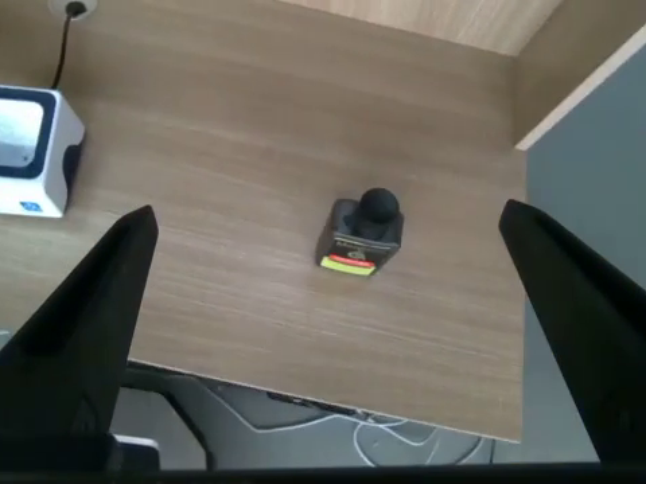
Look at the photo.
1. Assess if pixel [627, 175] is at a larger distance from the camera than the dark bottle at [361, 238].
yep
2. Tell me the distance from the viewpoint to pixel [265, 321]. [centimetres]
approx. 43.7 cm
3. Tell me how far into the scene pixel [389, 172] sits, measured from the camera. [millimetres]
approx. 525 mm
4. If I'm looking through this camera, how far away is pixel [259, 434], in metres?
approx. 1.039 m
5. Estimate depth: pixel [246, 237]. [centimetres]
approx. 46.4 cm
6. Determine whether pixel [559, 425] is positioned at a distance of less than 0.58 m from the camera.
nope
